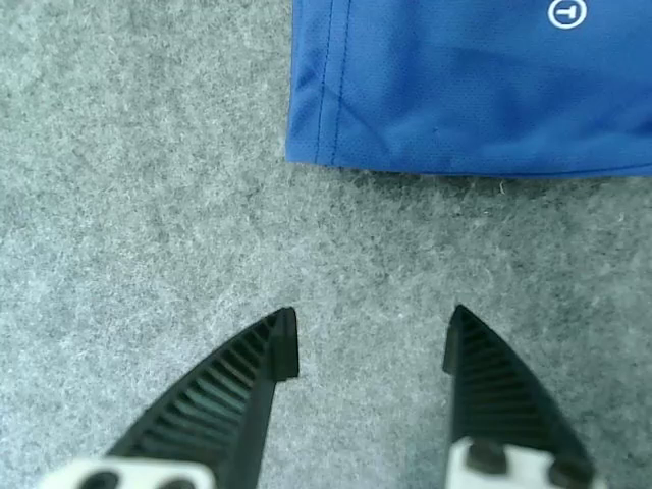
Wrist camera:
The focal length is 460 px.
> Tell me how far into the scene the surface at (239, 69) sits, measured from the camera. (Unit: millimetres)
190 mm.
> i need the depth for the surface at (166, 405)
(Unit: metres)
0.093 m.
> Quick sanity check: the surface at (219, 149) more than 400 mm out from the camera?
No.
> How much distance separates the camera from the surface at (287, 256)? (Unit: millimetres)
198 mm.
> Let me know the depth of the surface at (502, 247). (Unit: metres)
0.188 m.
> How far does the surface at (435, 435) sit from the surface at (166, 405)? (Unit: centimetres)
14.4 cm.
